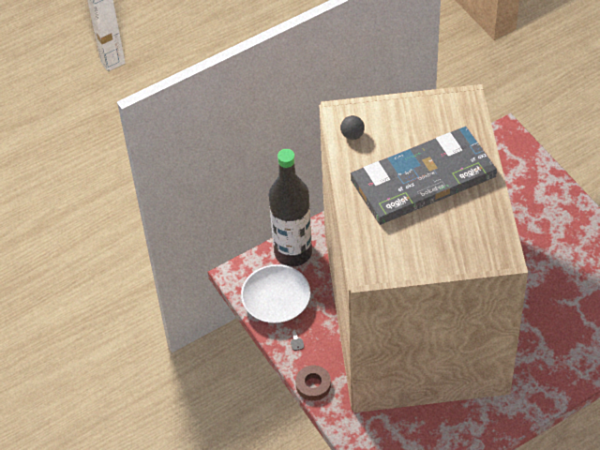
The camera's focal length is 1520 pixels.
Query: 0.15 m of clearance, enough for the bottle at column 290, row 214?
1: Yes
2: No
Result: 1
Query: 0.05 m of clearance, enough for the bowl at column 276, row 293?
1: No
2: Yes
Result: 1
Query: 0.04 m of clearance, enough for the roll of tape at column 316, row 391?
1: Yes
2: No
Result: 2
